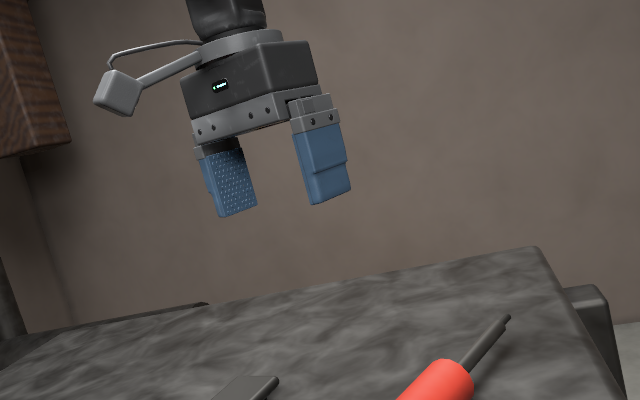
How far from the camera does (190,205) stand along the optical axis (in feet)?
8.512

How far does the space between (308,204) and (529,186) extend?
0.936 metres

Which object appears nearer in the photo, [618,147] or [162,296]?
[618,147]

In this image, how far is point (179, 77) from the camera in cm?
248.4

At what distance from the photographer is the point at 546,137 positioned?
218.2 centimetres

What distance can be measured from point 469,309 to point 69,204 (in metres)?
2.604

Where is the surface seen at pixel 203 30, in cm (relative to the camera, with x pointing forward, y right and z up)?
(39.5, -8.4, 12.2)

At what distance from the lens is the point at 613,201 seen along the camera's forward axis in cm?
217.1

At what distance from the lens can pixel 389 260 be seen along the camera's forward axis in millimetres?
2426

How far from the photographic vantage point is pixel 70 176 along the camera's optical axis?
106.80 inches

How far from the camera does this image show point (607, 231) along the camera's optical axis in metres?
2.198

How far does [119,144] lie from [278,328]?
2209 millimetres

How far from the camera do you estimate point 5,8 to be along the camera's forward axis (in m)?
2.129

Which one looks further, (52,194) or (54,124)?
(52,194)

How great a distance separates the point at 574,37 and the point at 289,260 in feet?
4.913

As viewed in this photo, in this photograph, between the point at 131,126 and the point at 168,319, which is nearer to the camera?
the point at 168,319

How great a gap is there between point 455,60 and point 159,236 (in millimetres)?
1585

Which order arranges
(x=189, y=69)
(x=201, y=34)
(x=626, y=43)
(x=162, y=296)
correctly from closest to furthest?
(x=201, y=34) → (x=626, y=43) → (x=189, y=69) → (x=162, y=296)

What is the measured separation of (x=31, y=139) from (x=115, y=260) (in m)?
0.826

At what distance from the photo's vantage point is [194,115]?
42.6 cm

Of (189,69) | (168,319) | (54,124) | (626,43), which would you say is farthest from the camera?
(189,69)

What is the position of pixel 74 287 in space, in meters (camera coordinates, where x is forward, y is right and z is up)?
(2.835, -1.270, -0.453)

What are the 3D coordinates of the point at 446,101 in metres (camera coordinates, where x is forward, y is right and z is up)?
(2.242, 0.517, 0.403)
